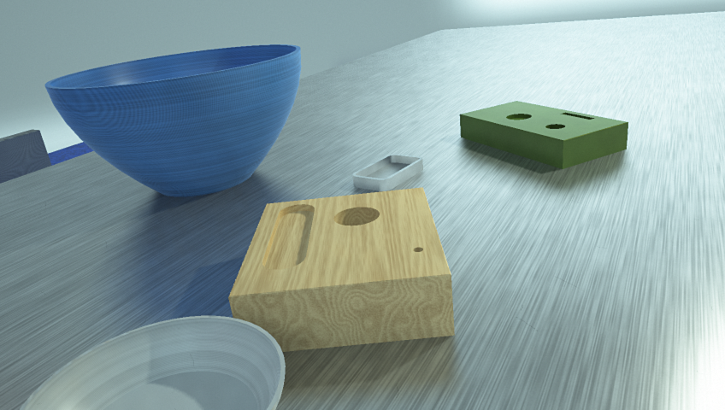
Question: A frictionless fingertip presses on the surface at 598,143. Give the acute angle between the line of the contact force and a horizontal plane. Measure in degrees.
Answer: 0°.

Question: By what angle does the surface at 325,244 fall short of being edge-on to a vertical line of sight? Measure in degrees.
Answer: 90°.

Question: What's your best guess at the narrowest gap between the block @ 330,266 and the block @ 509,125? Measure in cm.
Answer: 17 cm.

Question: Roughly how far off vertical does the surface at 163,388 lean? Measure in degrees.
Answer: 90°.

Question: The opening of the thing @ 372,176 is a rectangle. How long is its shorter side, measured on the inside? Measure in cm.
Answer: 4 cm.

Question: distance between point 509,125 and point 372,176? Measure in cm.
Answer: 15 cm.

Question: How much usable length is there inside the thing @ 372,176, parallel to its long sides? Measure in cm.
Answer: 6 cm.

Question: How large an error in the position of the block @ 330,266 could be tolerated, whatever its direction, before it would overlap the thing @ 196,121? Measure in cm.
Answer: 11 cm.

